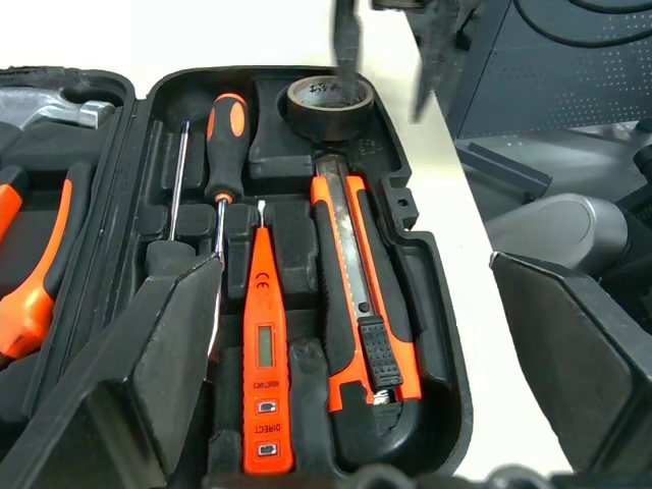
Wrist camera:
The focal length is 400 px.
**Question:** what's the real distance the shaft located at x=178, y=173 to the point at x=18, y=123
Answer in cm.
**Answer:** 10 cm

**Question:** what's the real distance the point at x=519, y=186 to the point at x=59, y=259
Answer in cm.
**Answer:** 115 cm

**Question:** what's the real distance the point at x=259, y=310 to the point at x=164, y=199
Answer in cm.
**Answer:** 9 cm

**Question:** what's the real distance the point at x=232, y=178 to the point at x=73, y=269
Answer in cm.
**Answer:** 8 cm

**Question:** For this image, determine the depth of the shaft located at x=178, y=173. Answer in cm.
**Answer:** 21 cm

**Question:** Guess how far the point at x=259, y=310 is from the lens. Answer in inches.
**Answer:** 7 in

